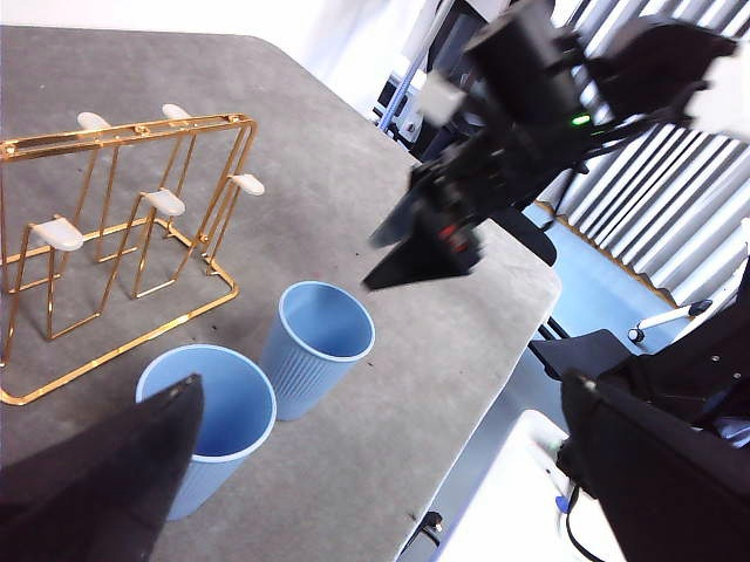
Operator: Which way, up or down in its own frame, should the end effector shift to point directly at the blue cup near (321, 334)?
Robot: Down
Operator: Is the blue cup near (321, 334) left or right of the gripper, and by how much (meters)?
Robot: Left by 0.056 m
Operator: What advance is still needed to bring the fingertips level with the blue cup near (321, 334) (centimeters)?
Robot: 31.3 cm
